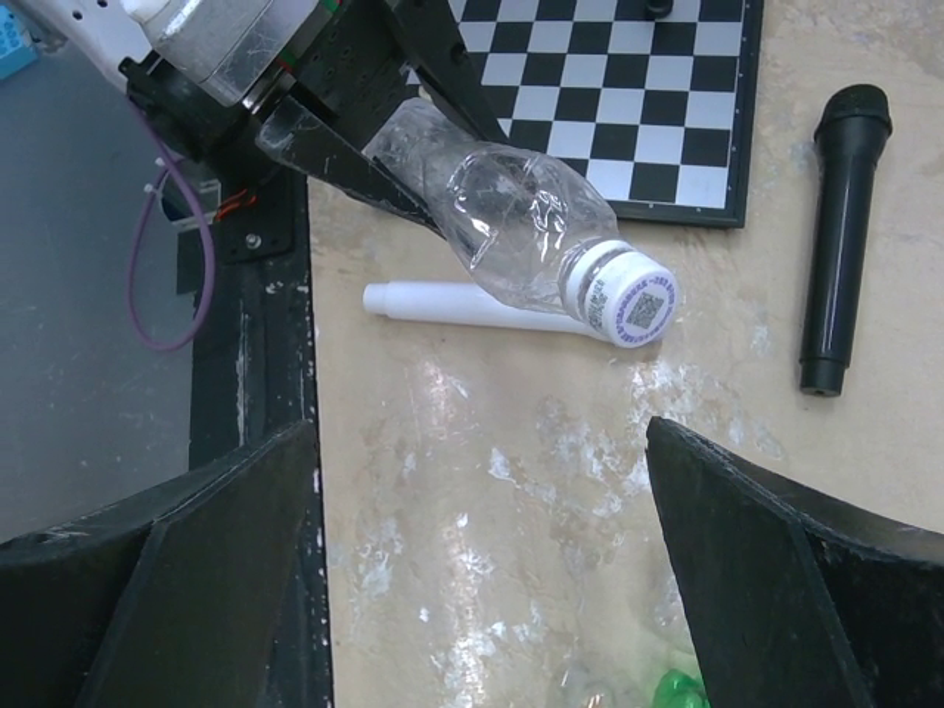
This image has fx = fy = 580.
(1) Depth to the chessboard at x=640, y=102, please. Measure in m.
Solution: The chessboard at x=640, y=102 sits about 0.473 meters away.
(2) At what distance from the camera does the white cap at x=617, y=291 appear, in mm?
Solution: I'd say 179 millimeters.
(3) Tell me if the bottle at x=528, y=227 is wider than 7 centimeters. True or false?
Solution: false
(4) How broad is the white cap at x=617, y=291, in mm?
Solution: It measures about 36 millimeters.
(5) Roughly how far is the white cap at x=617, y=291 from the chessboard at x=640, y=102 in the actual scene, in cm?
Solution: I'd say 36.2 centimeters.
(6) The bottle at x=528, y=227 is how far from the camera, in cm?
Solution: The bottle at x=528, y=227 sits about 21.1 centimeters away.
